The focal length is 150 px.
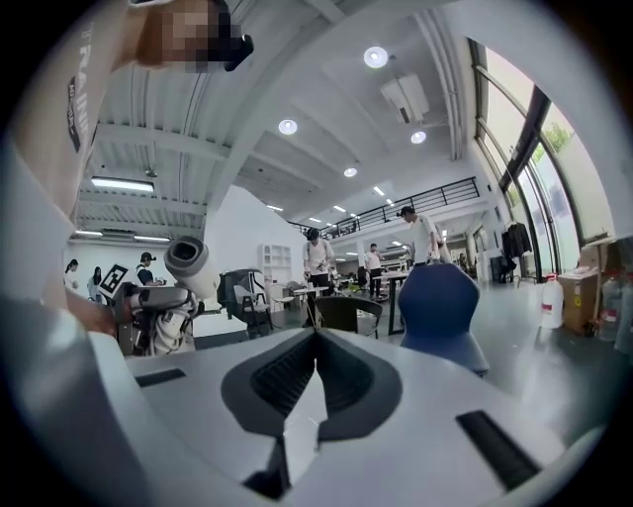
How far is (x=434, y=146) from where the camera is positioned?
14.199ft

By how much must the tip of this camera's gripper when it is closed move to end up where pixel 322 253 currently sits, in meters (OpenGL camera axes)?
(0.084, 0.062, -2.312)

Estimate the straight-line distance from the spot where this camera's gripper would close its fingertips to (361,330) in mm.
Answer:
1037

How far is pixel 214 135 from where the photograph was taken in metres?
1.368

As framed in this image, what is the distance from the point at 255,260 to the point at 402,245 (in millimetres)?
6595

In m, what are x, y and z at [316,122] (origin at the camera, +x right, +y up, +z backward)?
(-0.076, 4.628, -4.222)

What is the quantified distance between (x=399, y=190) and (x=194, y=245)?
24.475 ft

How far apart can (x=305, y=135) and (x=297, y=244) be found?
4.173m

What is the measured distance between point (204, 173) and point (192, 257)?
2862 mm

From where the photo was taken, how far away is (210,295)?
24.4 cm

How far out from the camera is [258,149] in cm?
508.3

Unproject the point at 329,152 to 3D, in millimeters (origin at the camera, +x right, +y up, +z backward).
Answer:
(500, 4394, -5659)

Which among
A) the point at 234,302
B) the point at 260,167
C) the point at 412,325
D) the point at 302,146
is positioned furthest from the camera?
the point at 260,167

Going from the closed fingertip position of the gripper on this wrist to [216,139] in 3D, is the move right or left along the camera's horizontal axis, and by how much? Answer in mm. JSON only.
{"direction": "left", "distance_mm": 1325}

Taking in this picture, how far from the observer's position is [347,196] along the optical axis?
284.41 inches

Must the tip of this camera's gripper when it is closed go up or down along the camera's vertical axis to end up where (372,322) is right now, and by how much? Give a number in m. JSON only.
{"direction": "down", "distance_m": 0.482}

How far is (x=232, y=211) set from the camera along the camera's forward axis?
11.958 feet

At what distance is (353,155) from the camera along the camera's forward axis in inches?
231.57

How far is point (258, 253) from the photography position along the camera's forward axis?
158.71 inches

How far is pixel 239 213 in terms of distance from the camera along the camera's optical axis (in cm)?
379.9

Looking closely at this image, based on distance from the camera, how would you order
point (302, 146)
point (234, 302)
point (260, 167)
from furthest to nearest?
point (260, 167), point (302, 146), point (234, 302)

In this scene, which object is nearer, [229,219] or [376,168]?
[229,219]

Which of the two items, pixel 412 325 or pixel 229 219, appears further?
pixel 229 219

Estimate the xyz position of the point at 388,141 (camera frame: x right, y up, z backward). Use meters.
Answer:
(2.839, 4.602, -4.876)

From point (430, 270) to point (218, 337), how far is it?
1.510 m

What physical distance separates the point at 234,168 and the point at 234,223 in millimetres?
2185

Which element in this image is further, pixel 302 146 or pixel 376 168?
pixel 376 168
